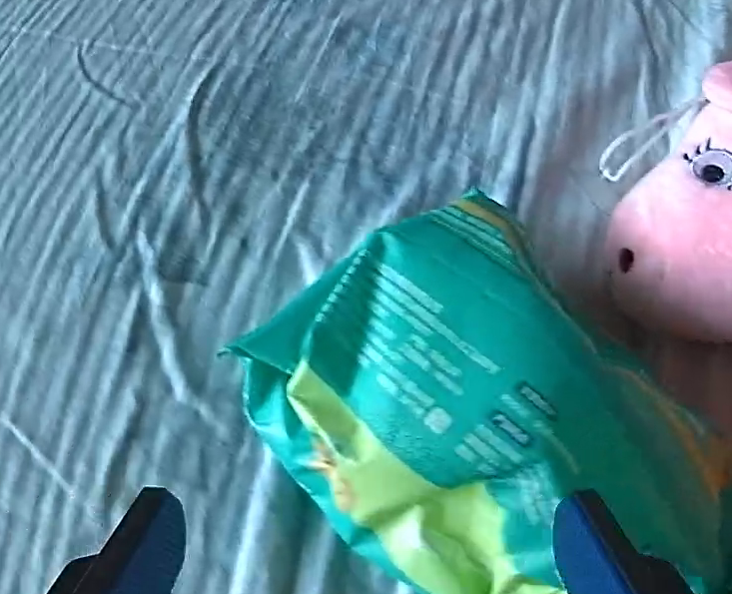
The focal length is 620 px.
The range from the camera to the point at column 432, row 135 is 23 centimetres.
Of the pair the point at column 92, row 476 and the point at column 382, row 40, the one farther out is the point at column 382, row 40.
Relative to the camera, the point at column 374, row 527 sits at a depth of 15 centimetres.
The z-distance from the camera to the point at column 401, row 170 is 22 centimetres.
